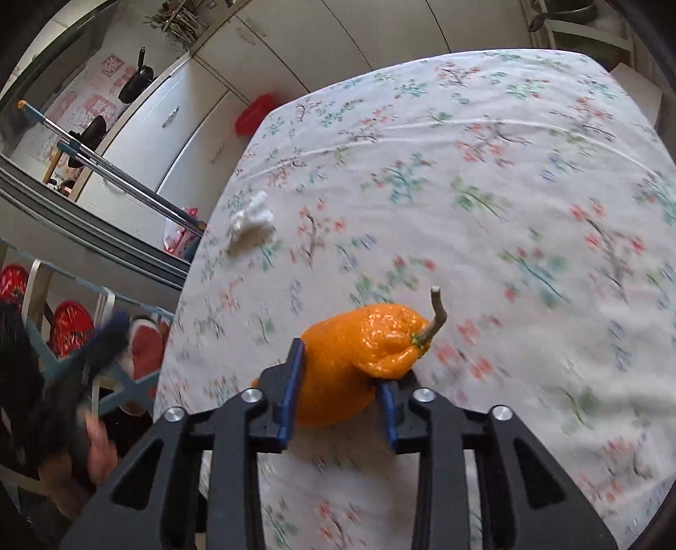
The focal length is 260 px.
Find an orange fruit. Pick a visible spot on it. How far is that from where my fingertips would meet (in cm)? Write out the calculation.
Where the fingertips would meet: pixel (340, 355), depth ≈ 12.9 cm
Orange fruit: pixel (351, 364), depth ≈ 9.6 cm
Forward = object depth − fingertip depth = 9.6 − 12.9 = -3.3 cm
Right of the fingertips ≈ 0.4 cm
Down from the fingertips ≈ -0.6 cm
Total distance = √(forward² + right² + down²) = √((-3.3)² + 0.4² + (-0.6)²) = 3.4 cm
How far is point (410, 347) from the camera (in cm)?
9.3
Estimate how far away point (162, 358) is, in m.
0.428
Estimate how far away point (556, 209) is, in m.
0.106
